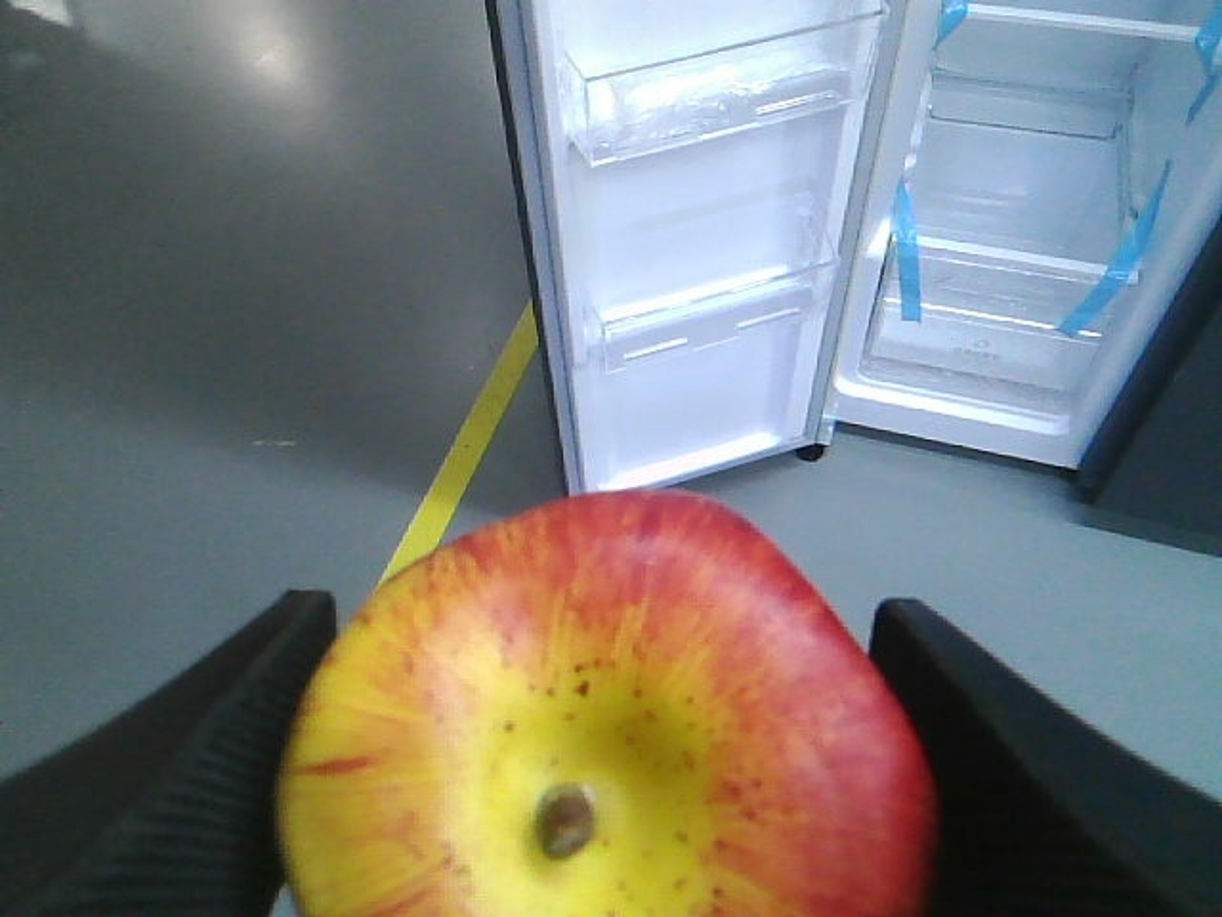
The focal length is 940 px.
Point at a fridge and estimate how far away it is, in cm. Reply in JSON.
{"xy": [808, 134], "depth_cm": 94.7}
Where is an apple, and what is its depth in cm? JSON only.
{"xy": [600, 711], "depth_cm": 9.6}
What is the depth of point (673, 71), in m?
0.797
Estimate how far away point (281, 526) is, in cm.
142.6
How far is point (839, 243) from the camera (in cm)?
106.9
